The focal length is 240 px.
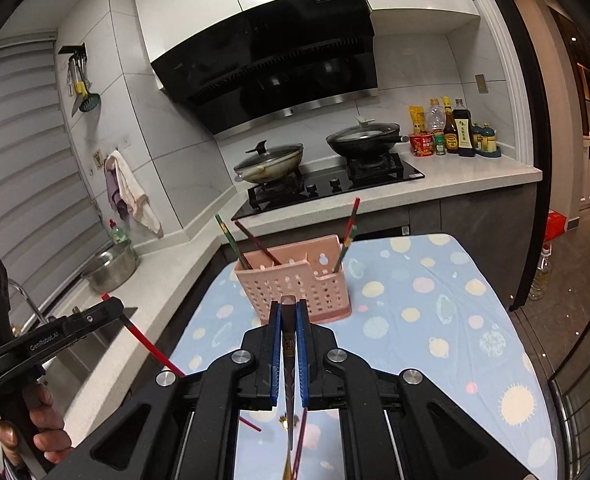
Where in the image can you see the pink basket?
(291, 285)

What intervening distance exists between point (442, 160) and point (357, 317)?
0.87 m

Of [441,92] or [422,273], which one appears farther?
[441,92]

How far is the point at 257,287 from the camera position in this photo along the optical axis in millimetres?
420

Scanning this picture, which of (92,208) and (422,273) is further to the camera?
(92,208)

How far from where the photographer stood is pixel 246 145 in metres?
1.27

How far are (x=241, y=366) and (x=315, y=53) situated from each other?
1.11 metres

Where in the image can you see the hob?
[327, 180]

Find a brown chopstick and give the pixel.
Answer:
(288,338)

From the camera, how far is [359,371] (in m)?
0.07

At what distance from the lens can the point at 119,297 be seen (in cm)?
66.1

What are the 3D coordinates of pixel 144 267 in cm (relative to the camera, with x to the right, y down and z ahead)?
(-59.0, 10.4, 82.3)

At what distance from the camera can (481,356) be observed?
0.26 m

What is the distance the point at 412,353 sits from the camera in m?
0.32

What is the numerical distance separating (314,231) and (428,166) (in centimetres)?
55.2

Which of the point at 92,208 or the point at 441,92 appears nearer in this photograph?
the point at 92,208

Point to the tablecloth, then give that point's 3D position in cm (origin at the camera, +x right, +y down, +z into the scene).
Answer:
(464, 311), at (30.5, 12.4, 34.6)

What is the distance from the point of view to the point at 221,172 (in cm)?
128.5

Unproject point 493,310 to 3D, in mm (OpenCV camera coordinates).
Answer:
(360, 122, 316)

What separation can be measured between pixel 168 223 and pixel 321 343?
949 mm

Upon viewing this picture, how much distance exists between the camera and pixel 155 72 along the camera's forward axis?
0.73m
